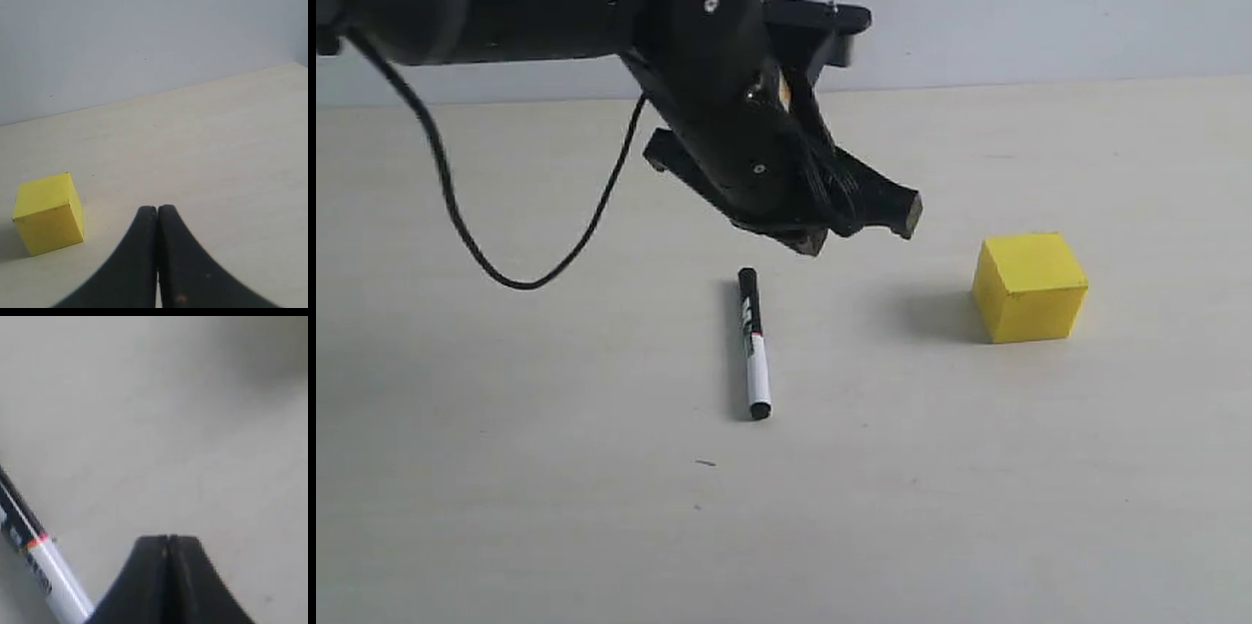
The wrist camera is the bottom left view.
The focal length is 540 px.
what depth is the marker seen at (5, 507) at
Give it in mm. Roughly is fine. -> 228
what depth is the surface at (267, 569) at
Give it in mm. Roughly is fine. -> 253
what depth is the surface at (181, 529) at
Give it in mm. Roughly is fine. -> 250
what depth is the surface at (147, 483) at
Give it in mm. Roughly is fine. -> 249
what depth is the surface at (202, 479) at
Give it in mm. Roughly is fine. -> 251
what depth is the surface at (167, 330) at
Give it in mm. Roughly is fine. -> 250
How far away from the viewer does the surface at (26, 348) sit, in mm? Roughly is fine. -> 246
